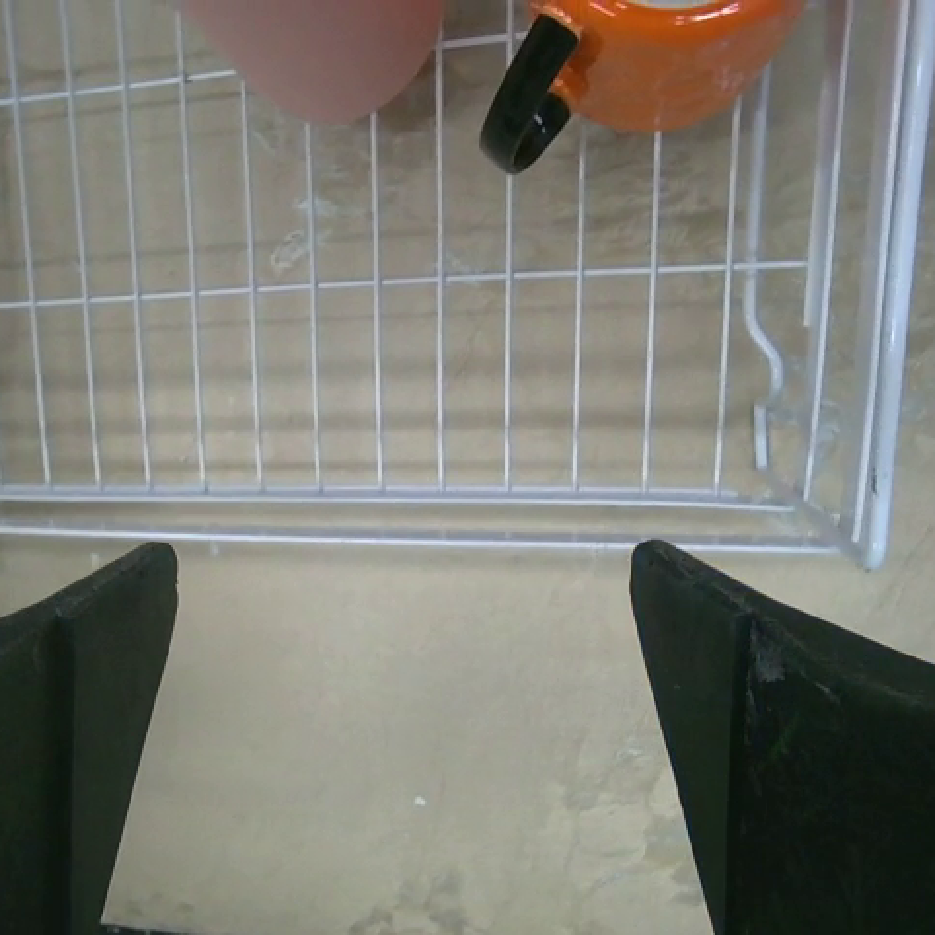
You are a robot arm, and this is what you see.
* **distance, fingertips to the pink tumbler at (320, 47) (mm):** 175
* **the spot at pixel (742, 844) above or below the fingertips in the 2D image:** below
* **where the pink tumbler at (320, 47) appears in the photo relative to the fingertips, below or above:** above
